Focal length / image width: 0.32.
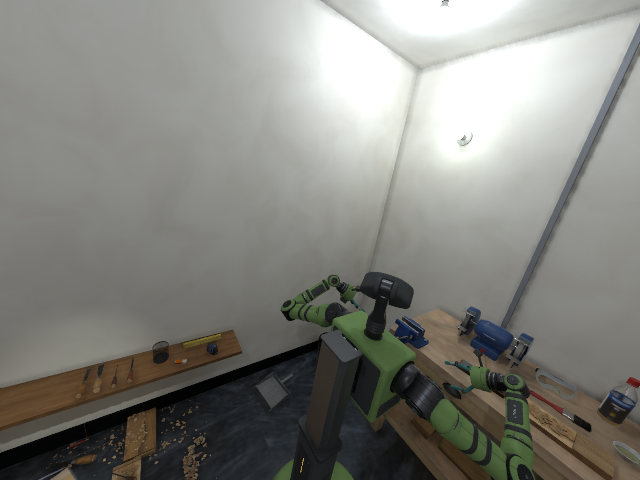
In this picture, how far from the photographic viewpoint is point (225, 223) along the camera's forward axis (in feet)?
4.87

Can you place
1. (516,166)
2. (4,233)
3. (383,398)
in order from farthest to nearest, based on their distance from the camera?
(516,166) → (4,233) → (383,398)

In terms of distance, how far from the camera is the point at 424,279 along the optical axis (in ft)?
6.53

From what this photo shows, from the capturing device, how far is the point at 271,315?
6.391ft

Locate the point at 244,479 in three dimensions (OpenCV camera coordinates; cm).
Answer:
(-44.5, 141.2, 135.5)

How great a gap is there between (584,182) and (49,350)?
2.96 m

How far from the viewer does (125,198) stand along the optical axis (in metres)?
1.16

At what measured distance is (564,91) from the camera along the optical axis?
4.199 feet

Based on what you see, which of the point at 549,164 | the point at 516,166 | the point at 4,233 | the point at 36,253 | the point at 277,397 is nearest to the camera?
the point at 4,233

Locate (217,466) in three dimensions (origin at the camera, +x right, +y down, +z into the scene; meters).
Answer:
(-0.620, 1.371, 1.391)

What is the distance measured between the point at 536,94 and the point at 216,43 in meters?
1.83

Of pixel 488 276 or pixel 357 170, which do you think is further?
pixel 357 170

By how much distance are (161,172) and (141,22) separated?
2.069 feet

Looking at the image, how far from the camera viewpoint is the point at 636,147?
1096mm

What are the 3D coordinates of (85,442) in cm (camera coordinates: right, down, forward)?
(-142.6, 123.1, 139.7)

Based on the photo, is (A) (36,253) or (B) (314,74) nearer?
(A) (36,253)

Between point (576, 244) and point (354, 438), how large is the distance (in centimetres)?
187.2

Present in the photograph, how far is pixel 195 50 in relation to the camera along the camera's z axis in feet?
3.71

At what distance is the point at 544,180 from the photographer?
4.456 feet

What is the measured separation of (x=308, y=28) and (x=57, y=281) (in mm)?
1927

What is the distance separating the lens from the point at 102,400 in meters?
1.42

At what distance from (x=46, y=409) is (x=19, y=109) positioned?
1324 millimetres
